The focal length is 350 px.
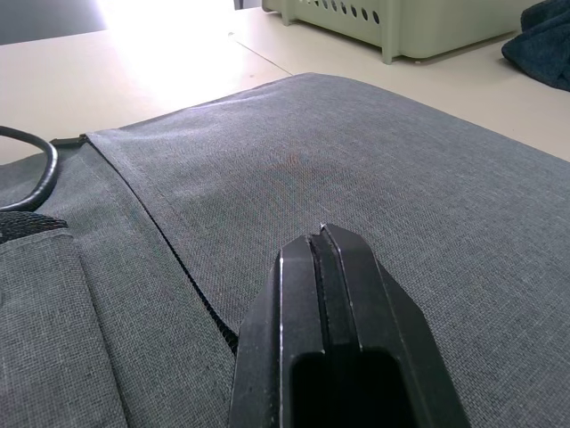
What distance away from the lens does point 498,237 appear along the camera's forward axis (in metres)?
0.118

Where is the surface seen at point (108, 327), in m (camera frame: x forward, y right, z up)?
(0.093, -0.047, -0.031)

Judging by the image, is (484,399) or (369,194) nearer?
(484,399)

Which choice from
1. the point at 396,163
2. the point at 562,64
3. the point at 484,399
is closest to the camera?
the point at 484,399

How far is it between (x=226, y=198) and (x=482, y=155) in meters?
0.122

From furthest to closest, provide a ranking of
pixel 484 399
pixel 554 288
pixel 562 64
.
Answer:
pixel 562 64
pixel 554 288
pixel 484 399

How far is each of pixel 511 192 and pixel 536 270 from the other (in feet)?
0.137

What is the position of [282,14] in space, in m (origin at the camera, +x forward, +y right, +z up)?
(0.534, -0.002, 0.306)

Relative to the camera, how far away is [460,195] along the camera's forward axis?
138 mm

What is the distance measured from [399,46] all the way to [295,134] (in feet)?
0.888

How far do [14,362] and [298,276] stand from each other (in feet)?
0.234

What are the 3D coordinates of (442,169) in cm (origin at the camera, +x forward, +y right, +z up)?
(15.5, 7.1, 1.9)

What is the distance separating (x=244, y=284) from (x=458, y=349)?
58mm

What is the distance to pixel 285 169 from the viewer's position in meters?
0.146

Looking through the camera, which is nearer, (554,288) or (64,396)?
(64,396)

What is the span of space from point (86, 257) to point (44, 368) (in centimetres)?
4.3

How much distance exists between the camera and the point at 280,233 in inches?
4.62

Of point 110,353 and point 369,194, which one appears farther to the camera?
point 369,194

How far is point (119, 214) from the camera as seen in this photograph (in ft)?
0.443

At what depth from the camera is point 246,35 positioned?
48.9 cm

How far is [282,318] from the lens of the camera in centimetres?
6.0

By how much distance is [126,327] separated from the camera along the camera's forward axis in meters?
0.093

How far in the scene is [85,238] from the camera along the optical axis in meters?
0.126
